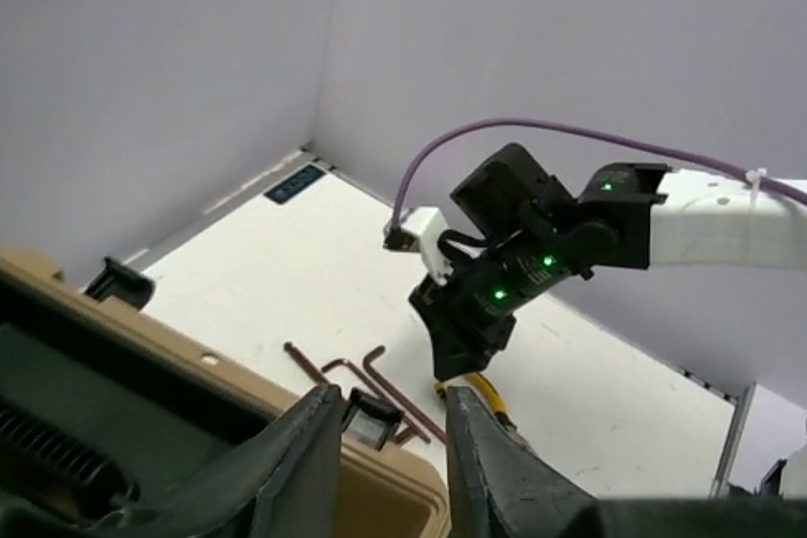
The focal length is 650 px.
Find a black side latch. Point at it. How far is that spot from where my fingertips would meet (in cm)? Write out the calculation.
Where the fingertips would meet: at (391, 399), depth: about 14.9 cm
Black side latch: at (121, 283), depth: about 57.3 cm
Ahead = object depth - fingertip depth = 57.3 - 14.9 = 42.4 cm
Right of the fingertips: about -25.6 cm
Down from the fingertips: about -5.5 cm
Total distance = sqrt(ahead^2 + right^2 + down^2) = sqrt(42.4^2 + (-25.6)^2 + (-5.5)^2) = 49.8 cm
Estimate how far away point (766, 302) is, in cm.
82.1
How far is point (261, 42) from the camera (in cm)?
79.2
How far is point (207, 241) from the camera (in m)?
0.832
